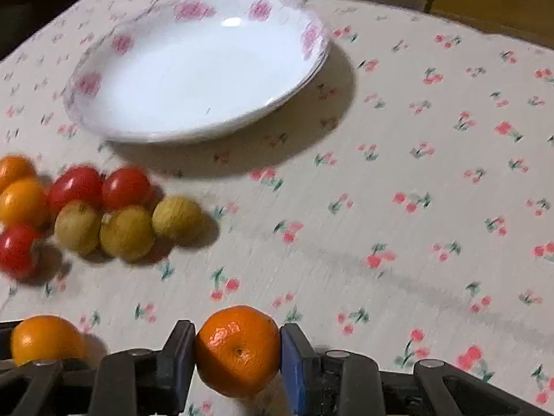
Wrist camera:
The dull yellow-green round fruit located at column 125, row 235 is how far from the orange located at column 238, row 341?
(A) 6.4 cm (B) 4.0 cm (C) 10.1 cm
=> C
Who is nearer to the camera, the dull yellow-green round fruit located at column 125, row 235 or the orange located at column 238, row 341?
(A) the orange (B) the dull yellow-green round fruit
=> A
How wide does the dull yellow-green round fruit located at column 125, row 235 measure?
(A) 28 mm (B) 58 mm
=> A
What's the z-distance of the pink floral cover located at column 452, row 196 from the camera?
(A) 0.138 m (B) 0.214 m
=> B
